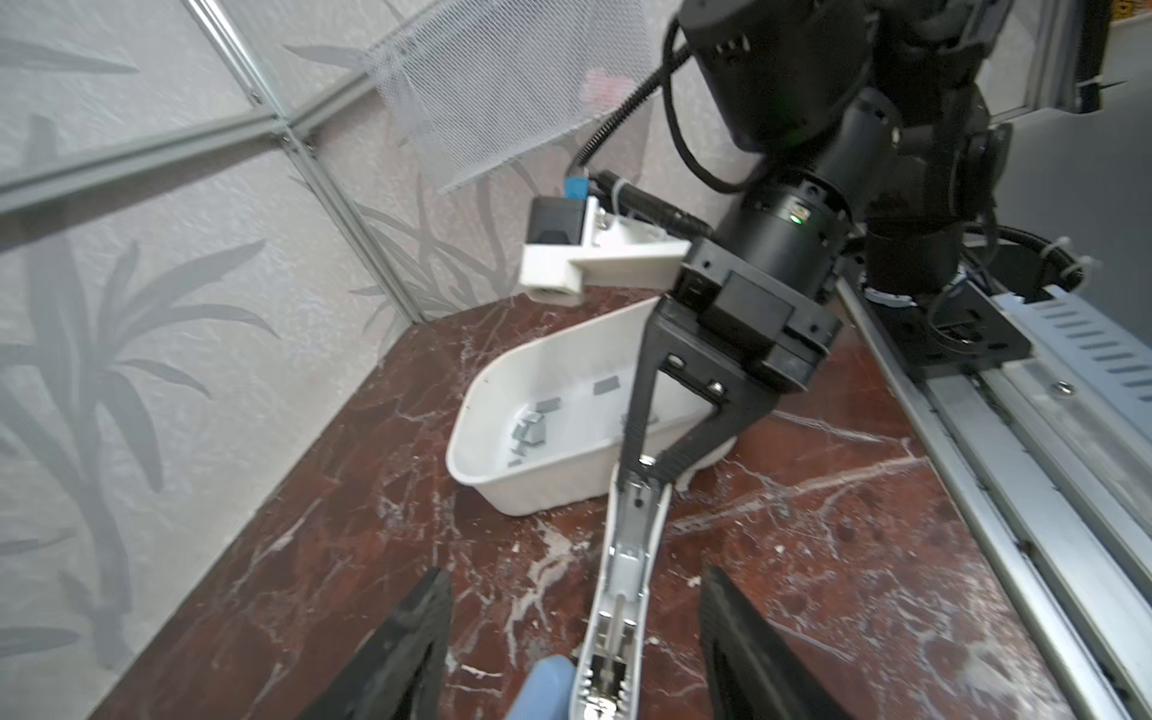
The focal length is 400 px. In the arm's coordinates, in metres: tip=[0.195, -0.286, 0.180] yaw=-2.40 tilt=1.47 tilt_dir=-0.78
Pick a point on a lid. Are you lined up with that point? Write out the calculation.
Lid: at (623, 593)
Where the gripper would land if it went straight down: below the image
Gap right in the image ≈ -0.013 m
Gap up in the image ≈ 0.046 m
Image right, in the arm's axes = (cos(yaw), sin(yaw)) = (cos(-2.40), sin(-2.40)) = (-0.737, -0.675)
Image up, in the arm's axes = (-sin(yaw), cos(yaw)) = (0.675, -0.737)
Move = gap right * image right + gap up * image up = -0.013 * (-0.737, -0.675) + 0.046 * (0.675, -0.737) = (0.041, -0.025) m
New position = tip + move = (0.195, -0.286) + (0.041, -0.025) = (0.236, -0.311) m
Length of the move = sqrt(0.041^2 + (-0.025)^2) = 0.048 m
Lined up (within 0.02 m)? 0.048 >= 0.02, so no
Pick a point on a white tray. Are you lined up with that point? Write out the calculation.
White tray: at (530, 486)
Where the gripper would land if it went straight down: below the image
Gap right in the image ≈ -0.088 m
Gap up in the image ≈ 0.158 m
Image right, in the arm's axes = (cos(yaw), sin(yaw)) = (cos(-2.40), sin(-2.40)) = (-0.737, -0.675)
Image up, in the arm's axes = (-sin(yaw), cos(yaw)) = (0.675, -0.737)
Move = gap right * image right + gap up * image up = -0.088 * (-0.737, -0.675) + 0.158 * (0.675, -0.737) = (0.172, -0.057) m
New position = tip + move = (0.195, -0.286) + (0.172, -0.057) = (0.367, -0.343) m
Length of the move = sqrt(0.172^2 + (-0.057)^2) = 0.181 m
Lined up (within 0.02 m)? 0.181 >= 0.02, so no
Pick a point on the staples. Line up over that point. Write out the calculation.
Staples: at (530, 429)
Where the gripper would land if it went straight down: below the image
Gap right in the image ≈ -0.116 m
Gap up in the image ≈ 0.265 m
Image right, in the arm's axes = (cos(yaw), sin(yaw)) = (cos(-2.40), sin(-2.40)) = (-0.737, -0.675)
Image up, in the arm's axes = (-sin(yaw), cos(yaw)) = (0.675, -0.737)
Move = gap right * image right + gap up * image up = -0.116 * (-0.737, -0.675) + 0.265 * (0.675, -0.737) = (0.264, -0.117) m
New position = tip + move = (0.195, -0.286) + (0.264, -0.117) = (0.459, -0.403) m
Length of the move = sqrt(0.264^2 + (-0.117)^2) = 0.289 m
Lined up already (within 0.02 m)? 0.289 >= 0.02, so no
